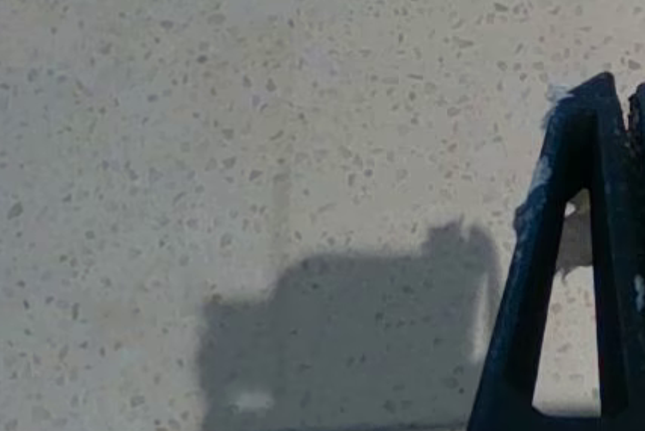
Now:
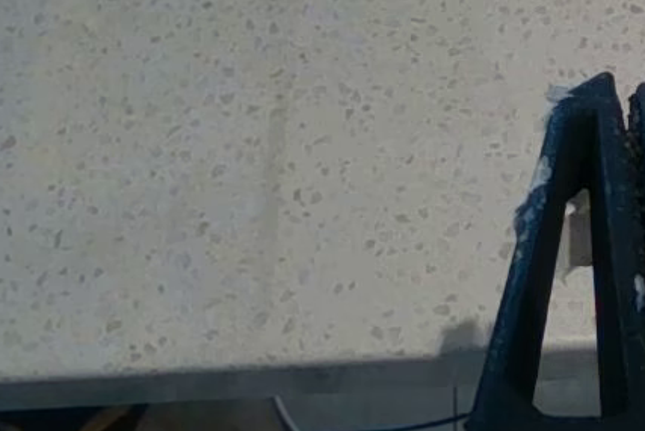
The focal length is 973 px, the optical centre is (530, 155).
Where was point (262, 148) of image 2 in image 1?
[267, 217]
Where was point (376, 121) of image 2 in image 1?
[379, 188]
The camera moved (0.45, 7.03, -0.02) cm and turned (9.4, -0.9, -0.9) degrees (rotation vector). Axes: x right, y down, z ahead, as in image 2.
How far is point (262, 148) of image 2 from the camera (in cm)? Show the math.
Same point in image 1: (267, 217)
Lens distortion: small
Without the rotation = (267, 217) rotated by (-9.4, 0.9, 0.9) degrees = (275, 376)
Disparity in y = 376 - 148 = 228 px
Pixels from centre = 376 - 155 = 221 px
Depth = (focal length * move down - pixels from centre * move ahead) / disparity = (973 * 7.03 - 221 * (-0.02)) / 228 = (6840.19 - (-4.42)) / 228 = 6844.61 / 228 = 30.0 cm
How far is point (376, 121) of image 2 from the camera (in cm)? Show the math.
Same point in image 1: (379, 188)
Lens distortion: small
Without the rotation = (379, 188) rotated by (-9.4, 0.9, 0.9) degrees = (390, 348)
Disparity in y = 348 - 121 = 227 px
Pixels from centre = 348 - 155 = 193 px
Depth = (focal length * move down - pixels from centre * move ahead) / disparity = (973 * 7.03 - 193 * (-0.02)) / 227 = (6840.19 - (-3.86)) / 227 = 6844.05 / 227 = 30.2 cm
